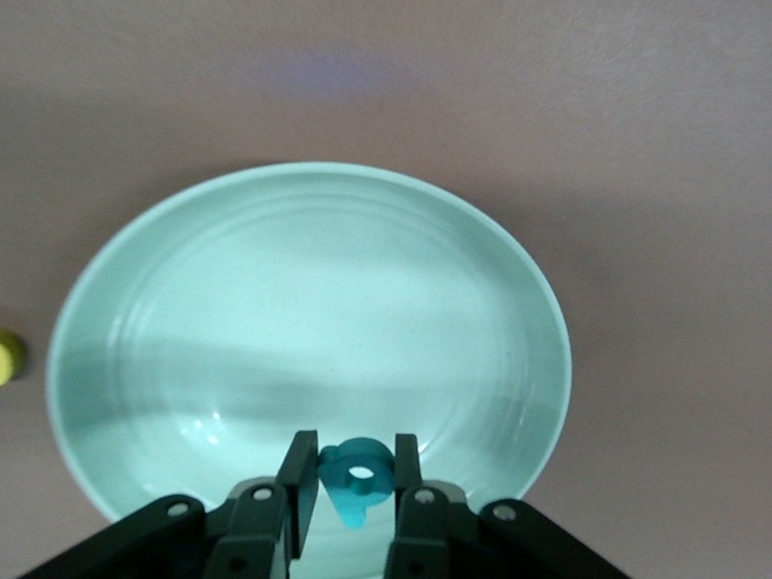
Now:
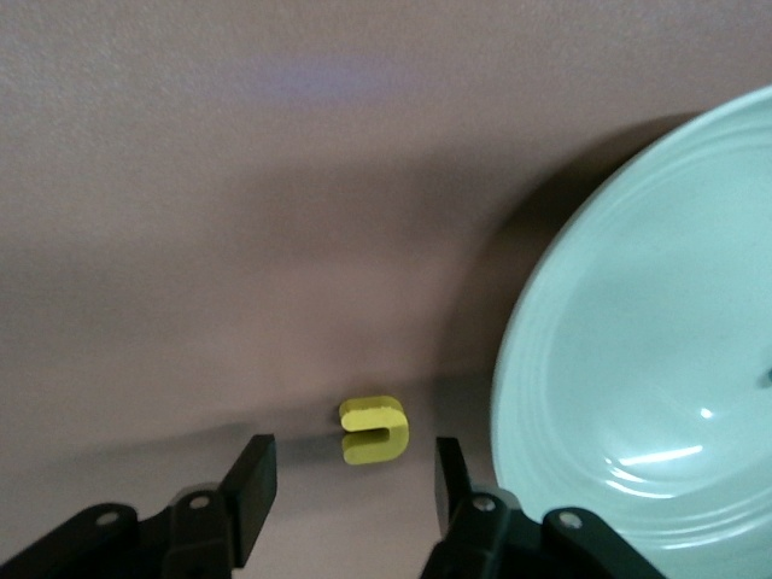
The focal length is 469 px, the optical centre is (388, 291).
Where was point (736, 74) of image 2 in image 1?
[364, 146]
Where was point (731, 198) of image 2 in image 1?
[343, 251]
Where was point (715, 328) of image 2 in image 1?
[324, 360]
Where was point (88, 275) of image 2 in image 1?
out of view
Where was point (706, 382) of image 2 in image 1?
[313, 404]
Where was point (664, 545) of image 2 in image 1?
hidden
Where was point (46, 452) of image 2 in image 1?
out of view
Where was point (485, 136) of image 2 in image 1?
[117, 124]
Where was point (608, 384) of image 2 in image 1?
[217, 378]
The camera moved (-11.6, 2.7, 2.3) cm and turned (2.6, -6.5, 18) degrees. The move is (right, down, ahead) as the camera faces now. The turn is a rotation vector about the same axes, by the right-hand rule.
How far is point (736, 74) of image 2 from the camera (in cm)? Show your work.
In image 1: (364, 146)
Lens distortion: small
Corrected for the turn = (364, 146) rotated by (-2.6, 6.5, -18) degrees = (377, 175)
Parallax in x = 377 - 736 = -359 px
Pixels from centre = 377 - 388 = -11 px
Depth = (focal length * move right - pixels from centre * move ahead) / parallax = (469 * (-11.6) - (-11) * 2.3) / (-359) = (-5440.4 - (-25.3)) / (-359) = -5415.1 / (-359) = 15.1 cm
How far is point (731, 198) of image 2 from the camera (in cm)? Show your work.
In image 1: (343, 251)
Lens distortion: small
Corrected for the turn = (343, 251) rotated by (-2.6, 6.5, -18) degrees = (389, 280)
Parallax in x = 389 - 731 = -342 px
Pixels from centre = 389 - 388 = 1 px
Depth = (focal length * move right - pixels from centre * move ahead) / parallax = (469 * (-11.6) - 1 * 2.3) / (-342) = (-5440.4 - 2.3) / (-342) = -5442.7 / (-342) = 15.9 cm
